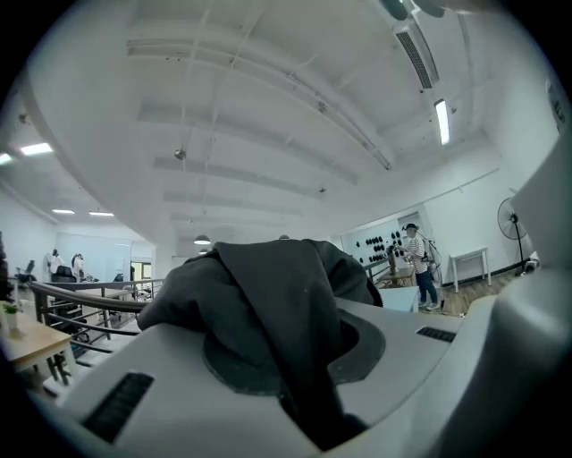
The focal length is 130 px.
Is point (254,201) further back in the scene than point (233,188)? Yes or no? Yes.
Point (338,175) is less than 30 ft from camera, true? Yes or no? Yes.
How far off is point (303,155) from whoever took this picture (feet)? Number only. 9.3
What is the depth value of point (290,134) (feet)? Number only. 7.6
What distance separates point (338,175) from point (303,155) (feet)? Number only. 4.2
